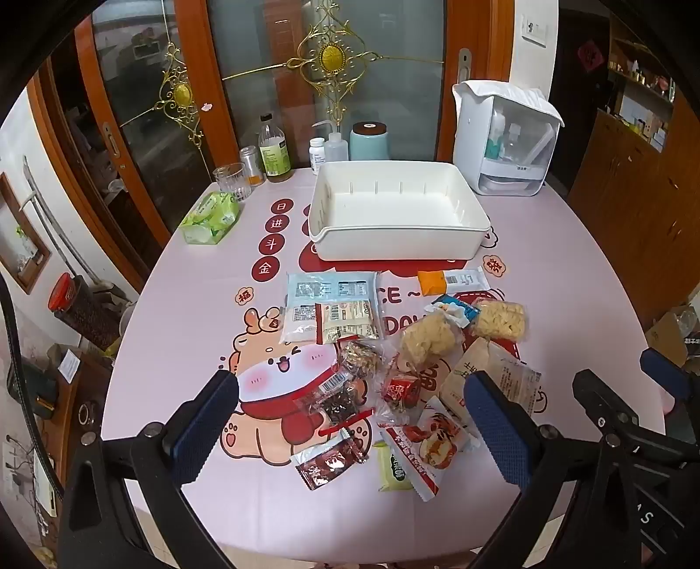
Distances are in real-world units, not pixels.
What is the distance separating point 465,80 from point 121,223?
4.892ft

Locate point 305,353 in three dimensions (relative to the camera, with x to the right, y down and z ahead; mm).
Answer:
(-61, 82, 380)

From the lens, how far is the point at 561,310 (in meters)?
0.39

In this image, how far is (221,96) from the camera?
0.52 metres

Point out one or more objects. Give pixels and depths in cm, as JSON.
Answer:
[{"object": "bench", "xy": [569, 280], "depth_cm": 42.9}, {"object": "white bin", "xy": [394, 245], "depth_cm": 44.0}, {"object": "green tissue pack", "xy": [210, 217], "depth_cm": 54.2}]

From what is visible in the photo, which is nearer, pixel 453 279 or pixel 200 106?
pixel 453 279

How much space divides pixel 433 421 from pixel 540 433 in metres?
0.23

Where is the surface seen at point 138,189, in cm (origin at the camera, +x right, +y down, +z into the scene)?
(-80.1, -41.2, 73.8)

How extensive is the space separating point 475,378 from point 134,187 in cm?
116.4

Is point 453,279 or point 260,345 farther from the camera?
point 453,279

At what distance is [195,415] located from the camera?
0.07 m

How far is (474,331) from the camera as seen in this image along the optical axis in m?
0.37

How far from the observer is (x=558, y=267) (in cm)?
45.3

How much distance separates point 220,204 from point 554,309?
746 mm

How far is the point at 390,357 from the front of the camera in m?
0.34

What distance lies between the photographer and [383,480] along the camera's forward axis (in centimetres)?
26.8

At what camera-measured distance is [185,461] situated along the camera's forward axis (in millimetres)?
60

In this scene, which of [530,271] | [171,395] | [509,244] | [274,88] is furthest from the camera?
[274,88]
